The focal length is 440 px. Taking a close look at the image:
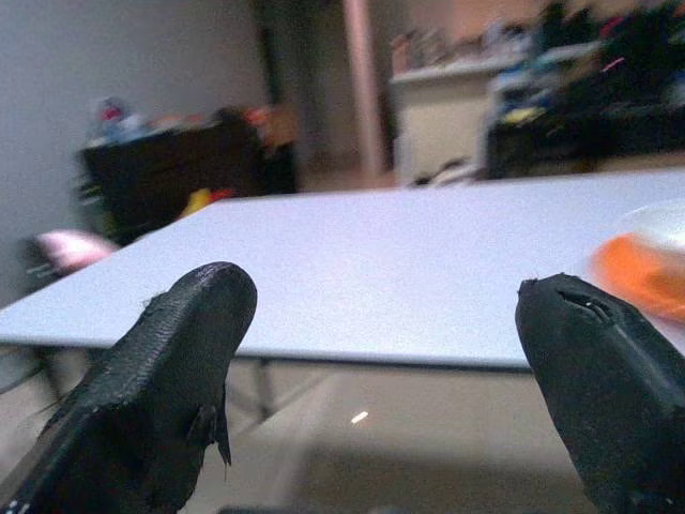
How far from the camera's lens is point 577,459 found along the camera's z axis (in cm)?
7.3

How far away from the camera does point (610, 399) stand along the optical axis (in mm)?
68

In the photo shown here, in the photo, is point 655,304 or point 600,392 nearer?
point 600,392

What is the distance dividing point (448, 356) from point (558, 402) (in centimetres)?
33.1

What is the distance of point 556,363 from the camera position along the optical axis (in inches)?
3.23

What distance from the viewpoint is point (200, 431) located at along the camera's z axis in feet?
0.23

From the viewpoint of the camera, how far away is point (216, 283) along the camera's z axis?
8.5 cm

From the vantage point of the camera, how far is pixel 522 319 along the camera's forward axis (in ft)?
0.32

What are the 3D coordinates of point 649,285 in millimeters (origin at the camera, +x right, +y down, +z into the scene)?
(295, 28, 422)

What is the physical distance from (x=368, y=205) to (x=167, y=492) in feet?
2.73

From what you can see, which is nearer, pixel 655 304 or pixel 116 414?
pixel 116 414

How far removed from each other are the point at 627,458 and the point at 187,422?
0.07 metres

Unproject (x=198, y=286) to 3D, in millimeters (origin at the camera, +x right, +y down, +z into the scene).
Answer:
(-27, 6, 80)

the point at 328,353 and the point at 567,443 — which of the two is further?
the point at 328,353

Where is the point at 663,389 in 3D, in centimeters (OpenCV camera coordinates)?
(4.4, 1.9, 6.1)

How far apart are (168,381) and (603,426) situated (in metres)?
0.07

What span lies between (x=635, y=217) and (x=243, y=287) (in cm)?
50.0

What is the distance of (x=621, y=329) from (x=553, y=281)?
2.0cm

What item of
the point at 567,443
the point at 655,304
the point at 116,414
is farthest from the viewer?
the point at 655,304

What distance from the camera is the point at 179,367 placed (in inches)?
2.60

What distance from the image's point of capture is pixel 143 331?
0.07m

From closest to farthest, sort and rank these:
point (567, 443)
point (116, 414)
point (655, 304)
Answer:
point (116, 414) < point (567, 443) < point (655, 304)

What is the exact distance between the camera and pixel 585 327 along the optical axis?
2.98 inches
